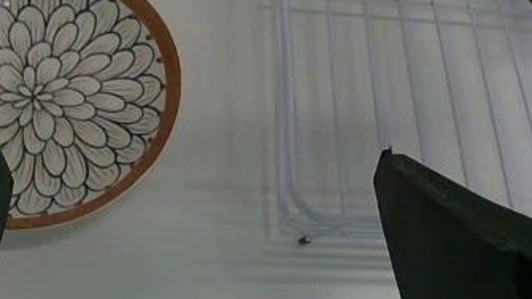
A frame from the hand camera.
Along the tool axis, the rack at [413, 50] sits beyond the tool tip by 26.8 centimeters.
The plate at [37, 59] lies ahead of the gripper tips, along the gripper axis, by 22.5 centimeters.
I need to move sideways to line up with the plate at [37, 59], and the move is 12.1 centimeters left.
